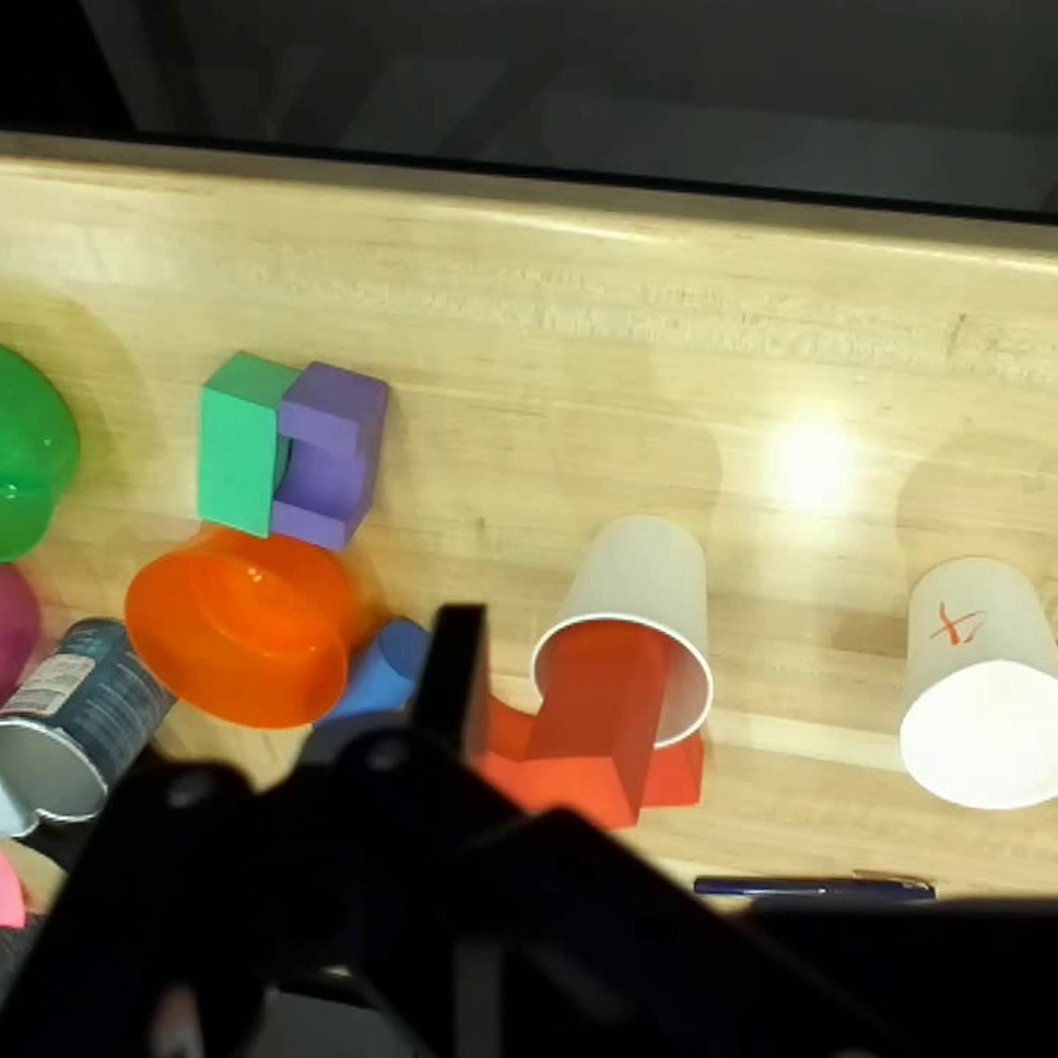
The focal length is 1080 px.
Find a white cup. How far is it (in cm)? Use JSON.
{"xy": [648, 565], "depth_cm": 48.0}
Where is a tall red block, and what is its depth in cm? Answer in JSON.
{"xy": [603, 720], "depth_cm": 40.5}
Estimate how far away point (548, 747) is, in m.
0.402
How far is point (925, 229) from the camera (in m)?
0.430
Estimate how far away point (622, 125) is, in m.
1.435
